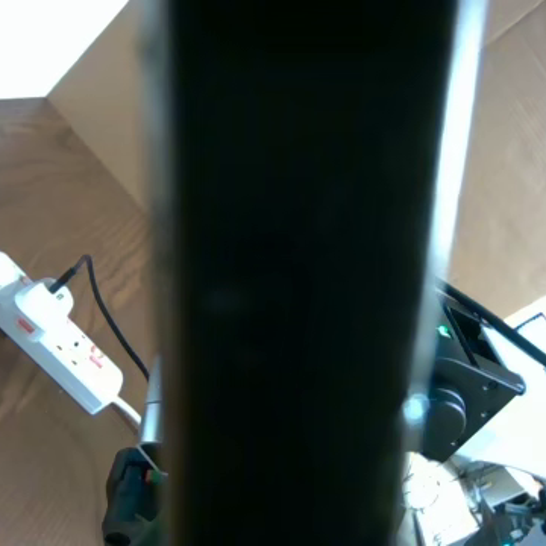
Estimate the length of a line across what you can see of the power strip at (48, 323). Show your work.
True size ~ 7.0 cm
Opposite edges: (24, 349), (72, 298)
Apparent size = sqrt((72 - 24)**2 + (349 - 298)**2) = 70 px
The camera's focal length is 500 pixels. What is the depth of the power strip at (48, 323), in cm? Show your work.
Distance = focal length * true size / apparent size = 500 * 7.0 / 70 = 50.0 cm
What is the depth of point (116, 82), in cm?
82.6
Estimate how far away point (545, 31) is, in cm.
69.2
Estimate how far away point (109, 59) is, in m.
0.811
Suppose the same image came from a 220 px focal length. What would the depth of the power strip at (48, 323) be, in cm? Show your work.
Distance = focal length * true size / apparent size = 220 * 7.0 / 70 = 22.0 cm
